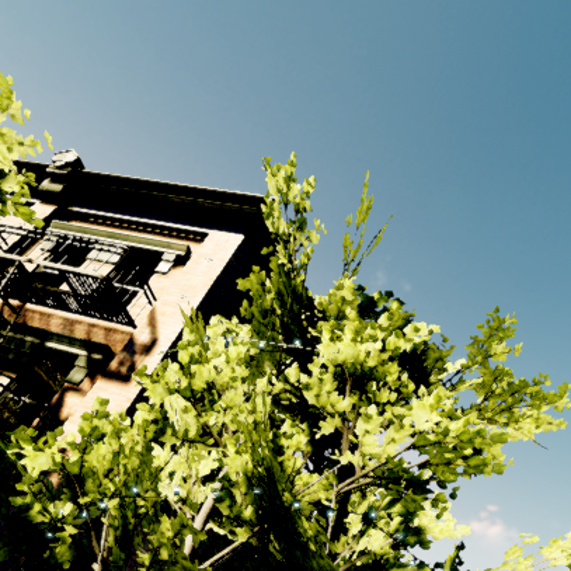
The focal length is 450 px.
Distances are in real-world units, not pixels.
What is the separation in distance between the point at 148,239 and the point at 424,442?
28.5 feet

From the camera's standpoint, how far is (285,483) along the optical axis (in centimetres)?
414

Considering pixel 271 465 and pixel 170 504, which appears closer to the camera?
pixel 271 465

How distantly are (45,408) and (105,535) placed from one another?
358 cm

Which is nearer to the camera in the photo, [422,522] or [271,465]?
[271,465]

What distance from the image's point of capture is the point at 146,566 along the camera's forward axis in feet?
13.7

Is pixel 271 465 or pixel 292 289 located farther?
pixel 292 289

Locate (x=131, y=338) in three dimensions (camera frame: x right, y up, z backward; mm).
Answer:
(-2826, -1043, -8613)

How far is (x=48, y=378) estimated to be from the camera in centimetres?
866

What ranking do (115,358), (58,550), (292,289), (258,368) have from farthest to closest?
(115,358) → (258,368) → (292,289) → (58,550)

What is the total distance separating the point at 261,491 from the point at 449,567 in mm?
2371

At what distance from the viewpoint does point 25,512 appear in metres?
4.15

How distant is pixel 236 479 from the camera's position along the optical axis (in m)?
5.05

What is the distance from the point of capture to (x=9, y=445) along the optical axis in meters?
4.55

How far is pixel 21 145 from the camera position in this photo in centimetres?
585

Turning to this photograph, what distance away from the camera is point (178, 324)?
873cm

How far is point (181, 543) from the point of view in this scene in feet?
13.0

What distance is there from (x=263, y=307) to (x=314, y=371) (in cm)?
163

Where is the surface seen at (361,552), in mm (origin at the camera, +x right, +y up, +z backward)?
(1673, -5900, -9229)

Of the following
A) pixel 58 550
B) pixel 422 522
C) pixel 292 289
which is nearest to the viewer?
pixel 58 550

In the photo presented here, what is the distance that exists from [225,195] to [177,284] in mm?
2720

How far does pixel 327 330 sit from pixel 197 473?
326 centimetres

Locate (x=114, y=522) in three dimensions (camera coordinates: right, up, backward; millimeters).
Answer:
(-1714, -2412, -4499)
